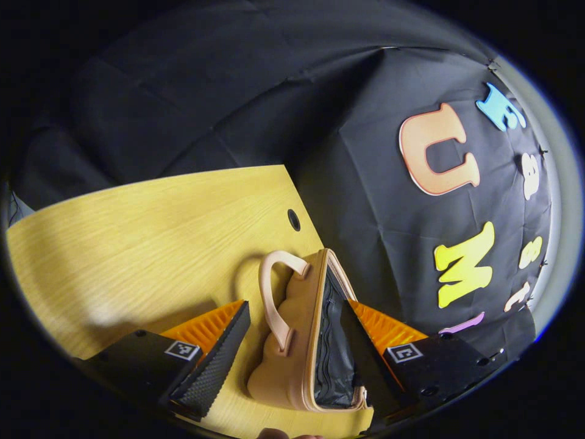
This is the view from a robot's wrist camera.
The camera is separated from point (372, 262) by 560 millimeters.
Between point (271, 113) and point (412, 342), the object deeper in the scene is point (271, 113).
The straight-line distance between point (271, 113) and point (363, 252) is 539 millimeters.
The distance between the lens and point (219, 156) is 558 millimeters.
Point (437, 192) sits 451 millimeters from the camera.
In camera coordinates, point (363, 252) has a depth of 558 millimeters.
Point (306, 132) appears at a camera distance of 489 millimeters.
